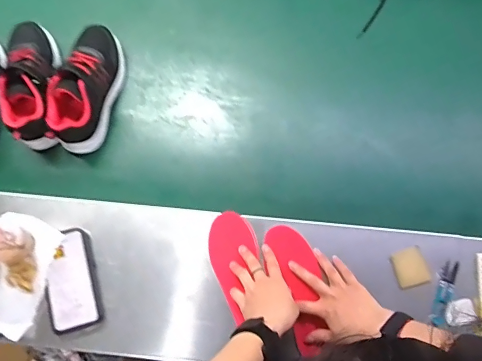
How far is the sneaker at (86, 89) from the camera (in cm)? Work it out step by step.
Edge pixels: (105, 26), (63, 147)
True size across the line of sight ≈ 22.5 cm
Size in the image = √((105 − 63)² + (147 − 26)²) = 128 px
Focal length ≈ 420 px
Distance from the camera = focal length × true size ÷ size in the image = 420 × 22.5 ÷ 128 = 73.8 cm
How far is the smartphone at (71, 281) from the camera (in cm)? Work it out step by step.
Edge pixels: (61, 231), (79, 330)
True size across the line of sight ≈ 16.3 cm
Size in the image = √((79 − 61)² + (330 − 231)²) = 101 px
Distance from the camera = focal length × true size ÷ size in the image = 420 × 16.3 ÷ 101 = 67.8 cm
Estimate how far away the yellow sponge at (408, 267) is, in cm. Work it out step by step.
Edge pixels: (404, 248), (417, 286)
True size across the line of sight ≈ 6.4 cm
Size in the image = √((417 − 404)² + (286 − 248)²) = 40 px
Distance from the camera = focal length × true size ÷ size in the image = 420 × 6.4 ÷ 40 = 67.2 cm
